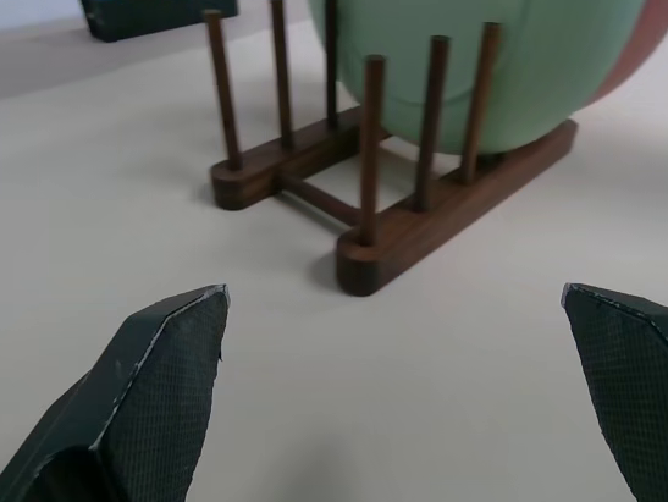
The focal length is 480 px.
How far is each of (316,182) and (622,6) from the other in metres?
0.176

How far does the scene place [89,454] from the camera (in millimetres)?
56

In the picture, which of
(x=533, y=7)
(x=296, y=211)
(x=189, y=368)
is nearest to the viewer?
(x=189, y=368)

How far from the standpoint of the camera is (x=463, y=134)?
249 millimetres

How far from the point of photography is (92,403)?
61 millimetres

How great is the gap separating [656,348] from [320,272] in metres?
0.170

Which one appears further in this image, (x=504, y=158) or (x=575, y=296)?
(x=504, y=158)

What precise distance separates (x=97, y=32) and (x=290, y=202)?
39.3 centimetres

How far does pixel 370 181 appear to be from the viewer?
201 millimetres

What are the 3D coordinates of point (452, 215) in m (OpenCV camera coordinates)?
(0.062, -0.019, 0.251)

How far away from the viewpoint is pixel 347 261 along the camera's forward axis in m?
0.213

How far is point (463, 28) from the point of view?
22.7 centimetres

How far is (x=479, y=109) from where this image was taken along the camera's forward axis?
0.230 m

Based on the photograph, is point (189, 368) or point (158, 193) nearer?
point (189, 368)

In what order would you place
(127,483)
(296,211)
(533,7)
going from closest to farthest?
(127,483) → (533,7) → (296,211)

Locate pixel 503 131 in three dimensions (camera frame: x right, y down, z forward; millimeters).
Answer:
(88, -62, 248)

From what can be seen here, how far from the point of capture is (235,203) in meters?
0.270

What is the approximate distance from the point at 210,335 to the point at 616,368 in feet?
0.243

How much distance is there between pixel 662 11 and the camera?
22.6 centimetres

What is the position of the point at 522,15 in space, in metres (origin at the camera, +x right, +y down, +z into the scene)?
(0.081, -0.102, 0.205)

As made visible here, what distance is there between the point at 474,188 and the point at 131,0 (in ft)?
1.500

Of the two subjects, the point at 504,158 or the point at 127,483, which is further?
the point at 504,158

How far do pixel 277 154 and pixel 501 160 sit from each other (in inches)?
5.21
